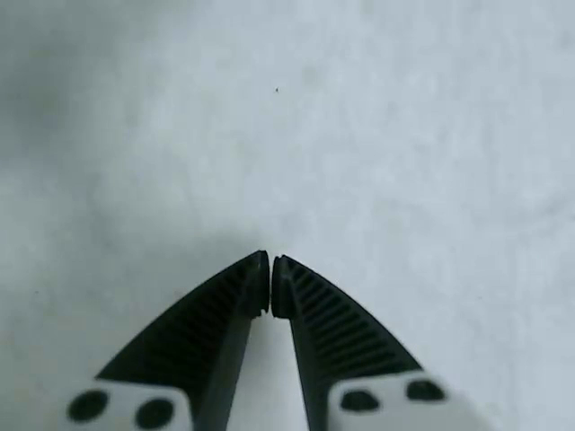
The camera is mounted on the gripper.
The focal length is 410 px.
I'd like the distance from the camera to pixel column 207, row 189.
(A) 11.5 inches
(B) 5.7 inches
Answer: B
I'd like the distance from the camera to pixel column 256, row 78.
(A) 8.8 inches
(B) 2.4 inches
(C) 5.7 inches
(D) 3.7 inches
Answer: C
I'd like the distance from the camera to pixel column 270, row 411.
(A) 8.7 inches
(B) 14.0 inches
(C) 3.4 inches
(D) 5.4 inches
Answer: D
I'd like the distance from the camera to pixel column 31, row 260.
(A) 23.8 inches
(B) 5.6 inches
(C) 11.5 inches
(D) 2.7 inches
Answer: B
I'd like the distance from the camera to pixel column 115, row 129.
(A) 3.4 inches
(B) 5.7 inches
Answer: B
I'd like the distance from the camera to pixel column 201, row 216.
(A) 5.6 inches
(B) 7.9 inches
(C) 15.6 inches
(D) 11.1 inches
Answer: A
